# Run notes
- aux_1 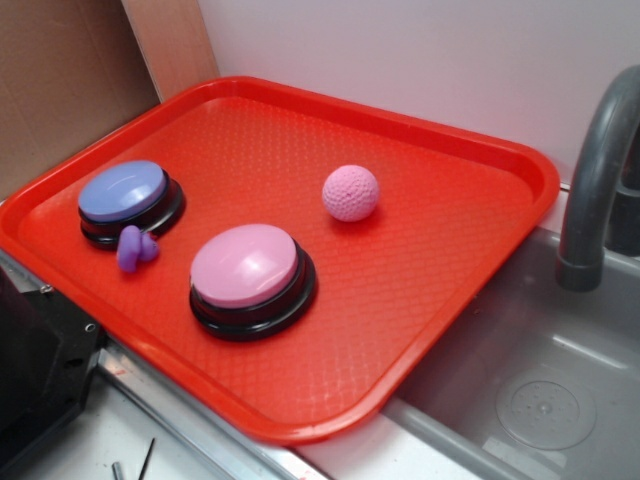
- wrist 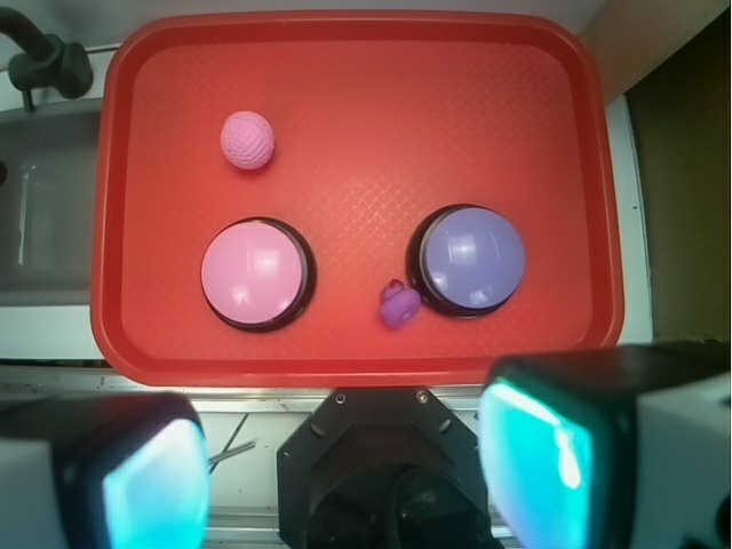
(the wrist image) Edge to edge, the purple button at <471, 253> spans 0.075 metres.
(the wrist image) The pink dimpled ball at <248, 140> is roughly 0.039 metres across.
